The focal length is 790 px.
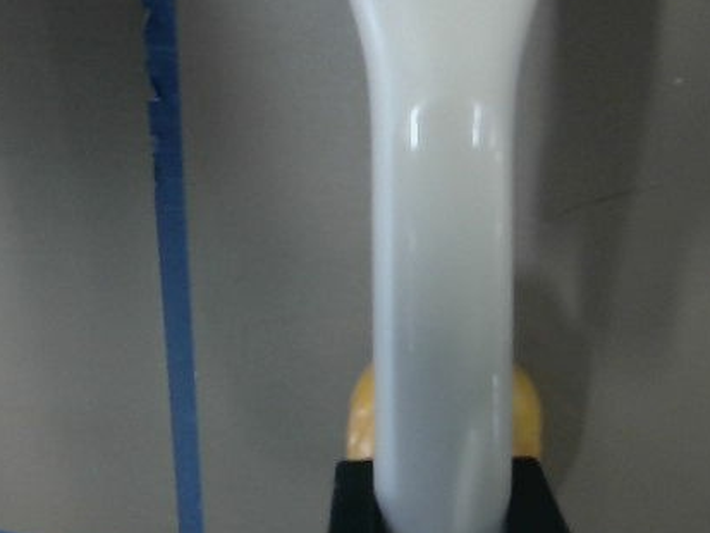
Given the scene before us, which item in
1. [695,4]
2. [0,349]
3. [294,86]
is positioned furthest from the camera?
[0,349]

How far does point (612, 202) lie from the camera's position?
0.216m

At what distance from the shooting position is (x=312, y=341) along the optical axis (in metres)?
0.260

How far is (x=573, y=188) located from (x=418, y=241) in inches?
4.15

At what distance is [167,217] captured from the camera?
250mm

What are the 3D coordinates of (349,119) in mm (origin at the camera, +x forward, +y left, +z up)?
(222, 1, 41)

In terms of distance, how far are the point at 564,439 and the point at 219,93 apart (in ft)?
0.498

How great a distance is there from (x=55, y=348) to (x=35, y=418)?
0.117 feet

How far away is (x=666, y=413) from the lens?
0.243 meters

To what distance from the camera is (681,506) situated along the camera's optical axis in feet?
0.849

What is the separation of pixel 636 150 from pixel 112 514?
23.8cm

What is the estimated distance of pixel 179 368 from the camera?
27.7cm

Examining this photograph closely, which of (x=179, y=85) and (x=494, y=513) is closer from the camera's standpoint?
(x=494, y=513)

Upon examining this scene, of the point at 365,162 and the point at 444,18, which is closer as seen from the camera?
the point at 444,18

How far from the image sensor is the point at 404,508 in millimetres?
135

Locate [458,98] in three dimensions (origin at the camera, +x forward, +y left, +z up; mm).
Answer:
(120, -16, 26)

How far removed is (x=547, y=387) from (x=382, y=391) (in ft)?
0.419

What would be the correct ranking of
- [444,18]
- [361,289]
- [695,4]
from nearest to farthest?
[444,18] → [695,4] → [361,289]

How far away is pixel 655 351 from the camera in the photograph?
0.769 feet

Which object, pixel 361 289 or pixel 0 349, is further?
pixel 0 349

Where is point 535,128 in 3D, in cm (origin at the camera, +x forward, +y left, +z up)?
(21.1, -4.9, 3.7)

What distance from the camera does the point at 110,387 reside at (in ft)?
0.943

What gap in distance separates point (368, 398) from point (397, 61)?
4.58 inches
